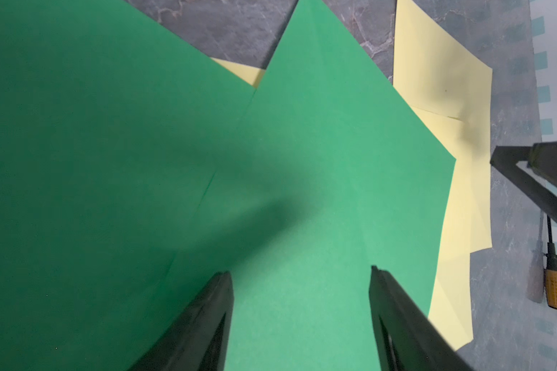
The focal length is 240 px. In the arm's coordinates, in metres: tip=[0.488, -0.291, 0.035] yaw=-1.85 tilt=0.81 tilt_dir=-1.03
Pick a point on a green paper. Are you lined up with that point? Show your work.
Green paper: pixel (329, 130)
Going straight down, the gripper lands at: (274, 274)
Error right in the image ≈ 0.033 m
Error up in the image ≈ 0.065 m
Image right, in the arm's axes = (cos(yaw), sin(yaw)) = (cos(-1.85), sin(-1.85)) = (-0.276, -0.961)
Image up, in the arm's axes = (-sin(yaw), cos(yaw)) = (0.961, -0.276)
Move = error right × image right + error up × image up = 0.033 × (-0.276, -0.961) + 0.065 × (0.961, -0.276) = (0.053, -0.050) m
Goal = tip + move = (0.488, -0.291) + (0.053, -0.050) = (0.541, -0.341) m
Length of the move = √(0.053² + (-0.050)²) = 0.073 m
Lined up (within 0.02 m)? 0.073 ≥ 0.02, so no
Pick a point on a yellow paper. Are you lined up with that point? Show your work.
Yellow paper: pixel (442, 79)
Going straight down, the gripper lands at: (274, 274)
Error right in the image ≈ 0.166 m
Error up in the image ≈ 0.119 m
Image right, in the arm's axes = (cos(yaw), sin(yaw)) = (cos(-1.85), sin(-1.85)) = (-0.276, -0.961)
Image up, in the arm's axes = (-sin(yaw), cos(yaw)) = (0.961, -0.276)
Move = error right × image right + error up × image up = 0.166 × (-0.276, -0.961) + 0.119 × (0.961, -0.276) = (0.069, -0.192) m
Goal = tip + move = (0.488, -0.291) + (0.069, -0.192) = (0.557, -0.483) m
Length of the move = √(0.069² + (-0.192)²) = 0.204 m
Lined up (within 0.02 m)? 0.204 ≥ 0.02, so no
